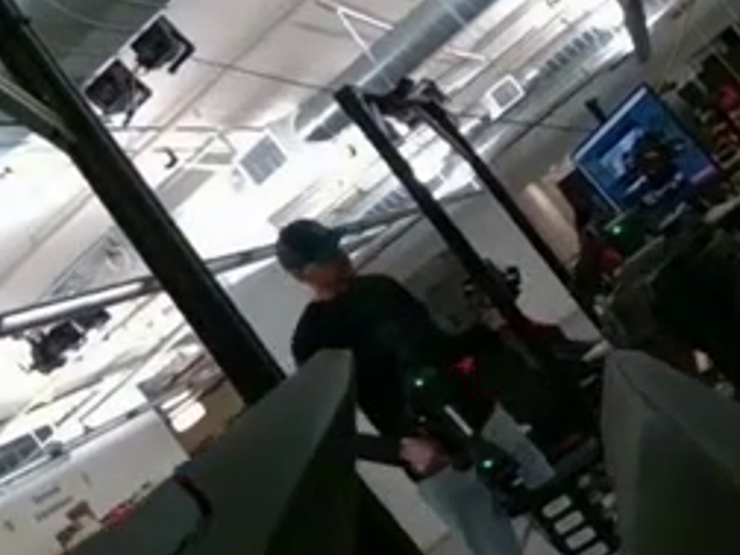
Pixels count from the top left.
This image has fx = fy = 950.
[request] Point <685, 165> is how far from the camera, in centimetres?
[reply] About 327.2 cm from the camera.
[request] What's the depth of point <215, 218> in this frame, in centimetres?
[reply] 551.7 cm, roughly.
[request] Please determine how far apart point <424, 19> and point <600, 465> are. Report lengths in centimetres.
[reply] It's about 369.0 cm.
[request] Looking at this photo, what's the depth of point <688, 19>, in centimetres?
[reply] Somewhere near 550.3 cm.
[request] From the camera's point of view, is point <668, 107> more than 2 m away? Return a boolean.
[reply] true
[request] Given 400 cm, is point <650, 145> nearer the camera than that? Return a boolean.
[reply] true
